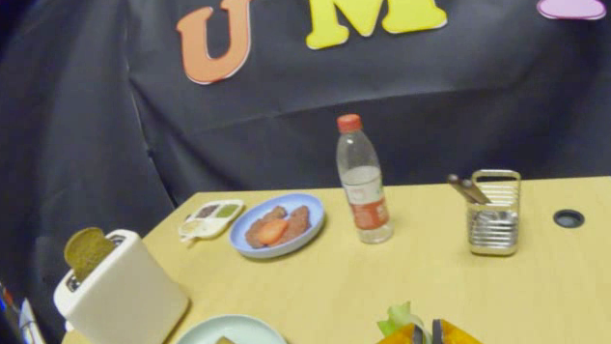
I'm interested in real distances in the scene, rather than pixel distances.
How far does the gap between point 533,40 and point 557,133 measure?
276mm

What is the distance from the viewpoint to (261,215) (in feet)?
2.34

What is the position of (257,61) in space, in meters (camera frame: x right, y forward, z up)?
(-0.170, 0.860, 0.360)

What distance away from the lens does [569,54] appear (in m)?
0.46

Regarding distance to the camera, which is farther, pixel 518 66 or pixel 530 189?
pixel 518 66

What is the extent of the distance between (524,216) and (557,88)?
1.269ft

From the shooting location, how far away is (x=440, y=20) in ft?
1.96

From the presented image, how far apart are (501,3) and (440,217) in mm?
571

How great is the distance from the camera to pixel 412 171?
2.536 feet

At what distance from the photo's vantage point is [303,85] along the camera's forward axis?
2.709 feet

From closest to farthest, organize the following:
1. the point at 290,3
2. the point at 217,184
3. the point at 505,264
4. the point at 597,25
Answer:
the point at 505,264, the point at 597,25, the point at 290,3, the point at 217,184

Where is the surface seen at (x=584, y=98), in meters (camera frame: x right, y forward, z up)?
(0.615, 0.485, 0.221)

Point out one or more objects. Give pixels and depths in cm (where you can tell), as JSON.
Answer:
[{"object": "metal utensil holder", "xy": [494, 214], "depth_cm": 37.2}, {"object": "white toaster", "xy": [125, 301]}, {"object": "wooden table", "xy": [609, 299], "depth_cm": 20.4}, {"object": "small divided dish", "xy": [211, 219], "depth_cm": 76.8}, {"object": "brown bread slice", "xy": [88, 250]}, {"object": "leafy greens", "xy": [399, 316]}]

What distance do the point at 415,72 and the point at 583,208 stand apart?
51.1 centimetres

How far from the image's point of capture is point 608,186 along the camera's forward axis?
0.40 metres

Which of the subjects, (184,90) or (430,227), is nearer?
(430,227)

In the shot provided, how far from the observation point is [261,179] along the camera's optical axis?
99.5cm

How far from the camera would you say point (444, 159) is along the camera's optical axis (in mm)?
723
